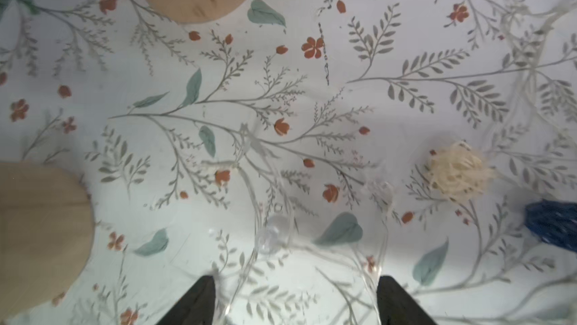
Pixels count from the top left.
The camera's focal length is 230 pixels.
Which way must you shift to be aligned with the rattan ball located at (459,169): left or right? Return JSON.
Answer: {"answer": "right"}
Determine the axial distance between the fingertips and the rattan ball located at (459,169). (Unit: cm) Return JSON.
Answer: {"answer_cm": 5.9}
